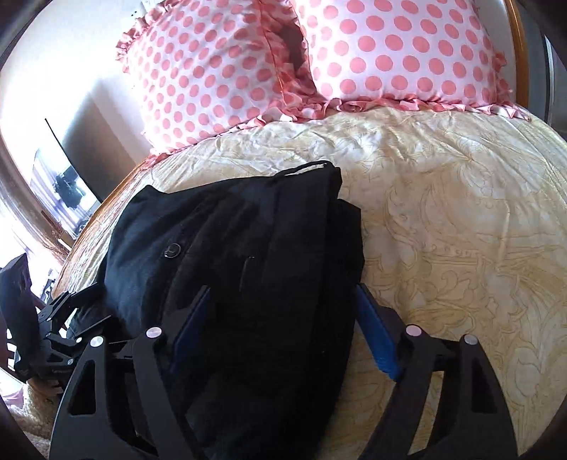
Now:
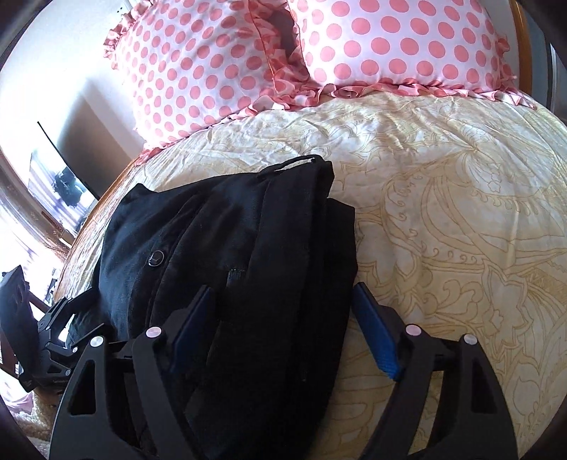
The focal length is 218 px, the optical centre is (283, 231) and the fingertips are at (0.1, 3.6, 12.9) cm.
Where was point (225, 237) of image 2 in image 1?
[241, 233]
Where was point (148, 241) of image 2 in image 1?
[163, 236]
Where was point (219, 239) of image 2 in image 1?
[236, 235]
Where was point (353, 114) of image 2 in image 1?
[357, 127]
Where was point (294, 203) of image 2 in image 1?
[308, 203]
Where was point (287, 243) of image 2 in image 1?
[302, 237]
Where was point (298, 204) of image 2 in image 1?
[312, 205]
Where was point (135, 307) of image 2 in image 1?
[150, 296]
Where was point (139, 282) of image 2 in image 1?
[155, 272]
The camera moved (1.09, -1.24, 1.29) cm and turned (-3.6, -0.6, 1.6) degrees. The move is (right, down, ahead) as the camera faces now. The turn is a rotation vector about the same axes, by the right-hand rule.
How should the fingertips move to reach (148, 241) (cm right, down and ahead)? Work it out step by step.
Same point in image 1: (163, 236)
Lens distortion: too large to triangulate
Estimated depth ≈ 17.0 cm
Right of the camera ≈ -12.1 cm
Down from the camera ≈ 0.9 cm
From the fingertips = (right, down, depth) − fingertips = (-12.1, 0.9, 17.0) − (0.1, 3.6, 12.9) = (-12.2, -2.7, 4.1) cm
Is that point where the fingertips would close? no
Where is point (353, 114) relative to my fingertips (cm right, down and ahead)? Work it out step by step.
Same point in image 1: (357, 127)
Lens distortion: too large to triangulate
Estimated depth ≈ 23.9 cm
Right of the camera ≈ 8.9 cm
Down from the camera ≈ -14.8 cm
From the fingertips = (right, down, depth) − fingertips = (8.9, -14.8, 23.9) − (0.1, 3.6, 12.9) = (8.8, -18.4, 11.0) cm
Is that point where the fingertips would close? no
